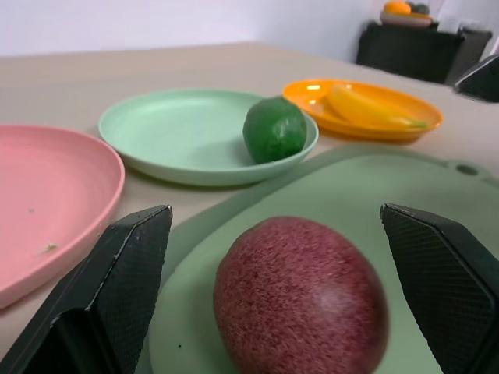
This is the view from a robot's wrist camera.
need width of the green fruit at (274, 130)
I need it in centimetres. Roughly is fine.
5 centimetres.
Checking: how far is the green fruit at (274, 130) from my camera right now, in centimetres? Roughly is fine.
24 centimetres.
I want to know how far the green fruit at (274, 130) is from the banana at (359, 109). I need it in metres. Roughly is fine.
0.17 metres.
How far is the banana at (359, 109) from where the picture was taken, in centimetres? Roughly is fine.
35 centimetres.
